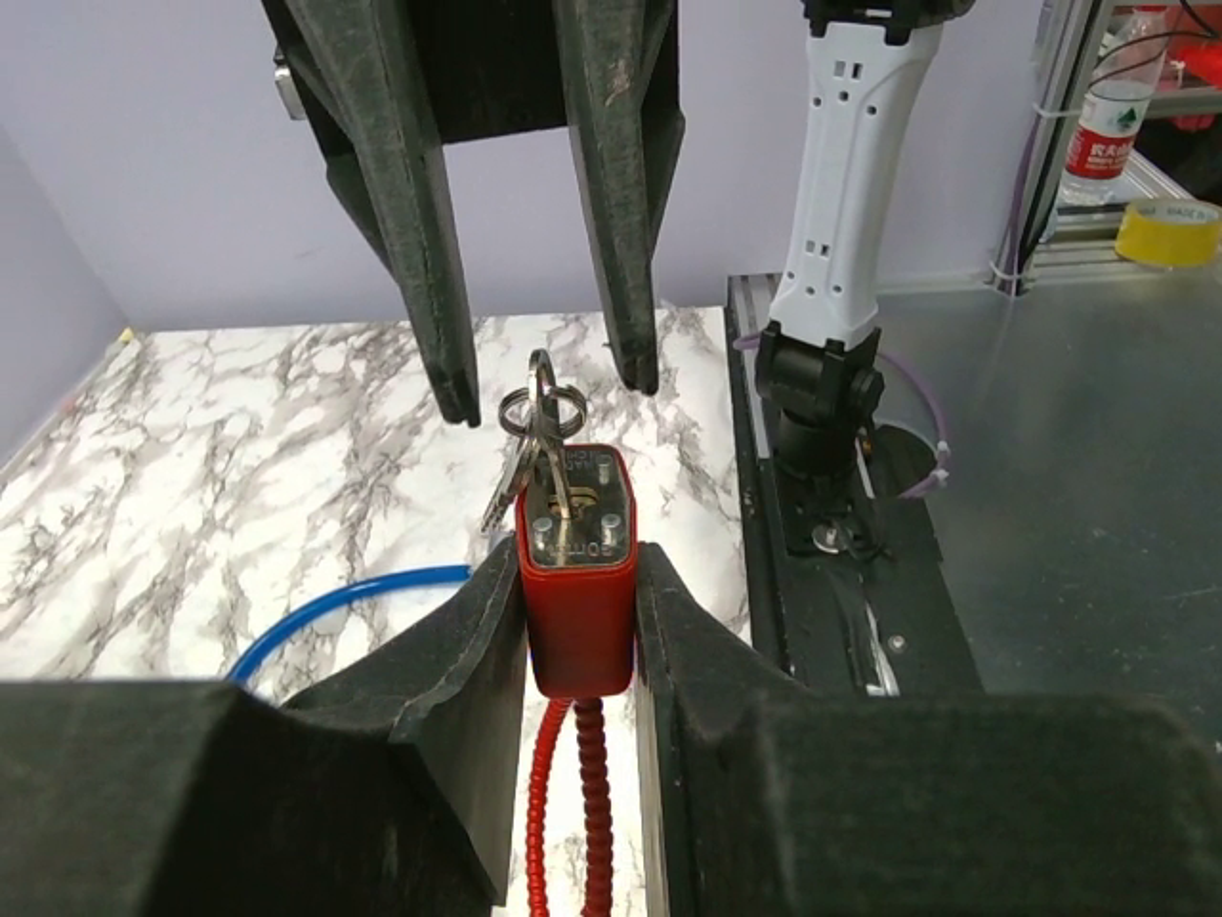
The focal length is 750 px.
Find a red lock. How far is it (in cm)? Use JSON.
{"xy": [579, 558], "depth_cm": 11.3}
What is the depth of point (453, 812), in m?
0.074
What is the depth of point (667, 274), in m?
0.862
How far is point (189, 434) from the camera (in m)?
0.749
